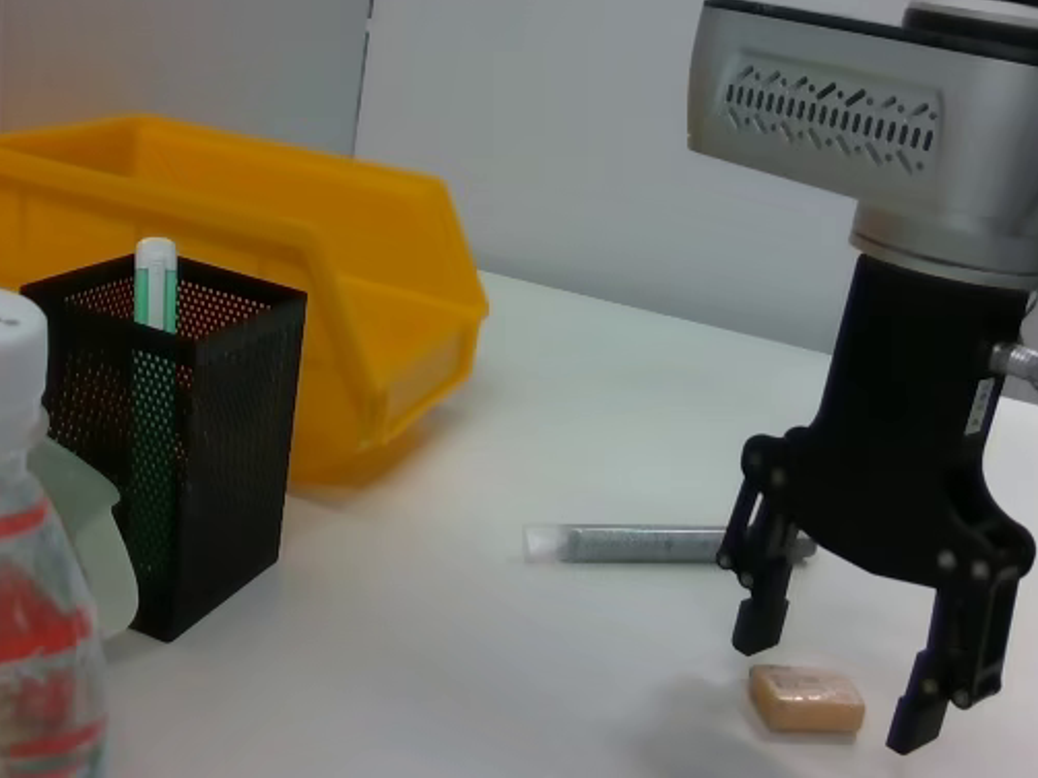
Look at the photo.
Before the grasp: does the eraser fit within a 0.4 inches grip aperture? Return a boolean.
False

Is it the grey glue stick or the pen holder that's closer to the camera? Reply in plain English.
In the depth comparison of the grey glue stick and the pen holder, the closer one is the pen holder.

